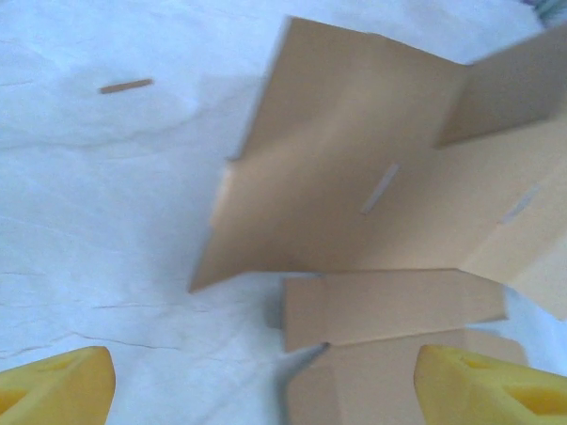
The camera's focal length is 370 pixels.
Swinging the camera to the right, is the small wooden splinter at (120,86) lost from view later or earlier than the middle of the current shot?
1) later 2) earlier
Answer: 2
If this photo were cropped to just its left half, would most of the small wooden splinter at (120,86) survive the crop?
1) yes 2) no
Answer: 1
